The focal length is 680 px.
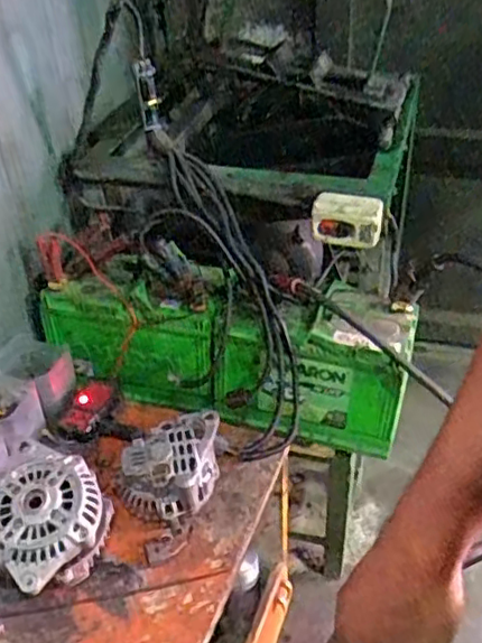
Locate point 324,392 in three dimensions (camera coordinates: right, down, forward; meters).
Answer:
(0.131, 0.112, 1.064)

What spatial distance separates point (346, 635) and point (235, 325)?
648 mm

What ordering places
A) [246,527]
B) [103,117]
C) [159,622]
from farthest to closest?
[103,117] → [246,527] → [159,622]

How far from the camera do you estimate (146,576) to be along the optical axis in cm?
85.8

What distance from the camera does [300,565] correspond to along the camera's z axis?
139.0cm

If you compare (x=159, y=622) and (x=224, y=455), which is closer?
(x=159, y=622)

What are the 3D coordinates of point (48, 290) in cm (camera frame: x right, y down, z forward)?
(-32.4, -5.2, 114.3)

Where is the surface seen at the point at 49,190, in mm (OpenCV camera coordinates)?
(-351, -240, 1252)

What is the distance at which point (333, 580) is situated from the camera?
136.2 cm

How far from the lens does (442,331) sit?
6.098 ft

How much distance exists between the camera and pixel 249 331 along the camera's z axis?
1.078m

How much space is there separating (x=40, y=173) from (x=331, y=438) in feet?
2.303

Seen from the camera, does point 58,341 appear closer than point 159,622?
No

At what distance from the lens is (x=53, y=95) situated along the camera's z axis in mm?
1261

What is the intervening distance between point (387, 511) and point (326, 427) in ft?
1.692

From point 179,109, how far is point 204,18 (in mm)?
254

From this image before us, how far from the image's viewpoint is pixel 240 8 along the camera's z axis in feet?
4.919

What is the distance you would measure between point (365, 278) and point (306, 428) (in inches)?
11.03

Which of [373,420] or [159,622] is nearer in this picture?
[159,622]

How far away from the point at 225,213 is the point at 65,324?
1.091ft

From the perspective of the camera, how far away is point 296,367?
105.1 centimetres

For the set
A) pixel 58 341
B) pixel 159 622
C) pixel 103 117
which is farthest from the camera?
pixel 103 117

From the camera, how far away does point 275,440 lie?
1.040 meters
